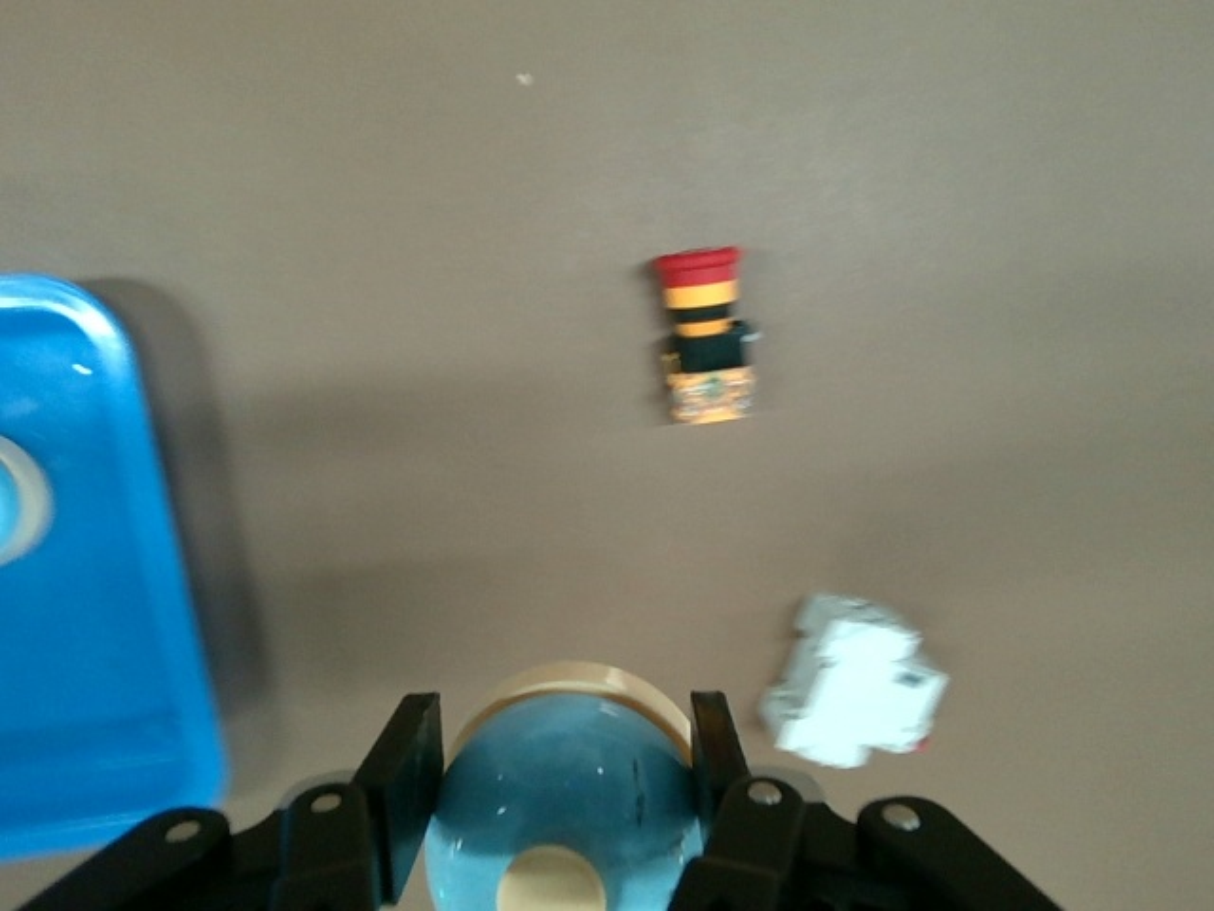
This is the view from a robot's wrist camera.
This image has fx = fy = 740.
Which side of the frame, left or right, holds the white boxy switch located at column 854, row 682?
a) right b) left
a) right
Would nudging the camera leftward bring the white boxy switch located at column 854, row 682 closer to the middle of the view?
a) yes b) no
b) no
